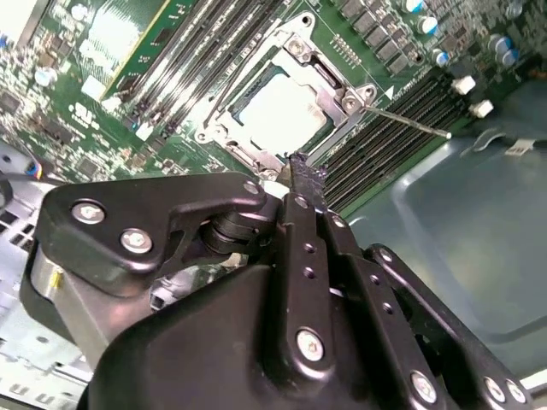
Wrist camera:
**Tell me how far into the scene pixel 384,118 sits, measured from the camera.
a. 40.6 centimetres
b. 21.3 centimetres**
b. 21.3 centimetres

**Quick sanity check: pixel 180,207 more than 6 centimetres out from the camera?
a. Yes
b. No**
a. Yes

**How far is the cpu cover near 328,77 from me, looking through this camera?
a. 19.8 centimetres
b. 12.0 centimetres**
a. 19.8 centimetres

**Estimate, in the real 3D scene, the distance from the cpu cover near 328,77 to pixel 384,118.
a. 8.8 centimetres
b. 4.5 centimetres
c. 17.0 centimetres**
b. 4.5 centimetres

